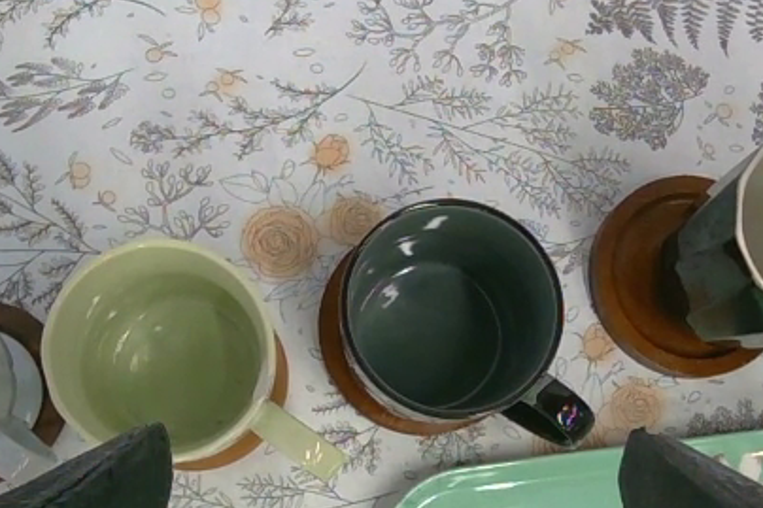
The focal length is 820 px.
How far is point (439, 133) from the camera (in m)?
0.438
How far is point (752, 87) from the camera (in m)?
0.463
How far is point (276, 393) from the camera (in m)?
0.407
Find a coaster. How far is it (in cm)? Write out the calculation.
Location: (637, 276)
Edge pixels: (638, 188), (691, 377)
Apparent size = sqrt((691 - 638)^2 + (377 - 188)^2) = 196 px
Actual size ≈ 10.4 cm
Depth = focal length * actual size / apparent size = 820 * 10.4 / 196 = 43.5 cm
